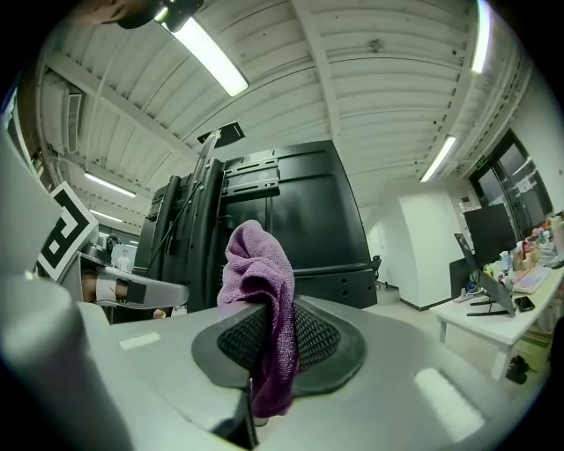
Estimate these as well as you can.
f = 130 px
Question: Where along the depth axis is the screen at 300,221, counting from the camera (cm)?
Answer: 40.3 cm

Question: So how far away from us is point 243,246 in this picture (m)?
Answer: 0.128 m

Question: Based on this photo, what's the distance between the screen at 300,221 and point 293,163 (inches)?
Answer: 10.1 in

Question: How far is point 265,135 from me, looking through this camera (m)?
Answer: 1.639 m

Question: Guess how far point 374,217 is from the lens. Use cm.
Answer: 358.6 cm

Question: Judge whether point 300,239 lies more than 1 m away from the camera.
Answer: nope

